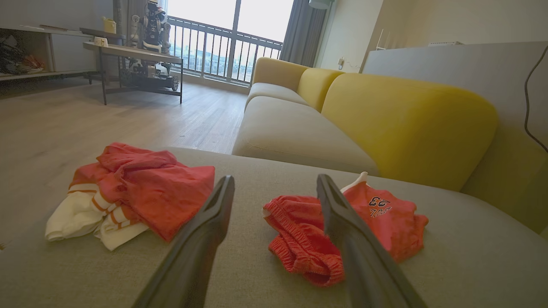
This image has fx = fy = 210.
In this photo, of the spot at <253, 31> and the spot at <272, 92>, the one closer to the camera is the spot at <272, 92>.
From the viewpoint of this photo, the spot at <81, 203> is 0.26 meters away.
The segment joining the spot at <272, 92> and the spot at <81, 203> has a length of 1.83 meters.
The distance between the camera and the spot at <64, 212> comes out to 0.26 meters.
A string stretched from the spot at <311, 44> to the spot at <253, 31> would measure 1.05 meters.
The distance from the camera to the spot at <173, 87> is 2.79 meters.
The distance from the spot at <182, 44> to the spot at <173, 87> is 1.45 meters.
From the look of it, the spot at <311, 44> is 3.55 meters from the camera.
